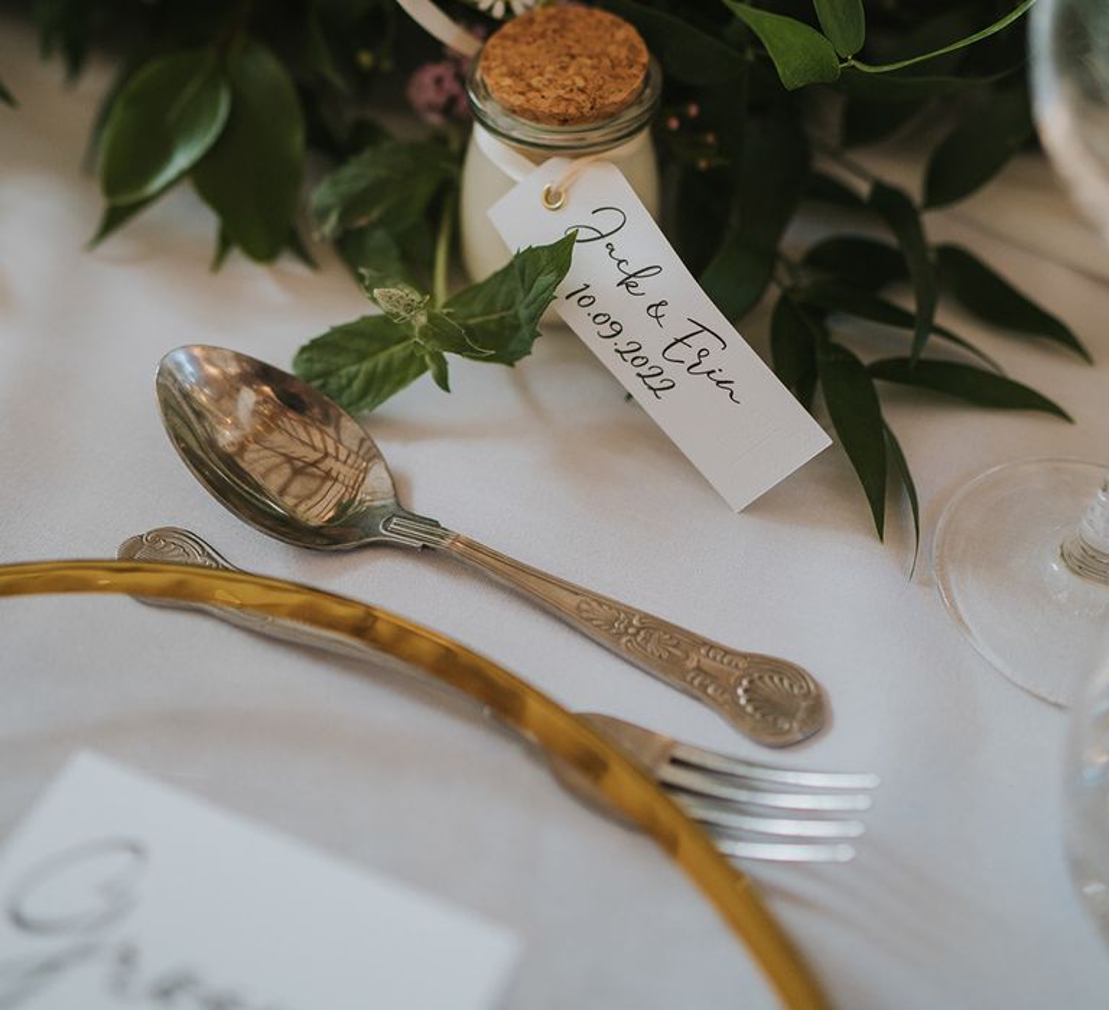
What is the length of the spoon bowl at its widest or tallest, whichever is longer (centimeters)? Just the number. -> 6.9
Whats the length of the mint leaf sprig
Answer in centimeters. Just the number. -> 7.0
Compared to 7.9cm, is the white candle in jar wider? -> no
The paper gift tag at (663, 332) or the silver spoon bigger? -> silver spoon
Tell me how wide the paper gift tag at (663, 332) is. Answer in centimeters. Just the number. -> 2.9
How wide does the spoon bowl measure (centimeters)? Just the number. -> 3.5
Could you tell me how long the silver fork at (666, 758) is in the real world (centimeters)? Just the number. -> 15.9
